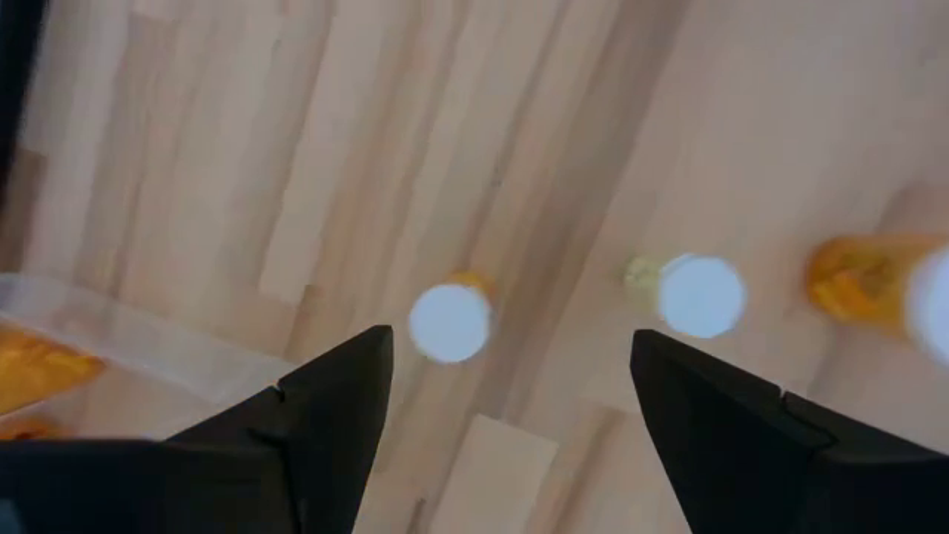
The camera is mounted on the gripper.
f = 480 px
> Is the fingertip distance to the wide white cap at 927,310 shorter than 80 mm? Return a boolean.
False
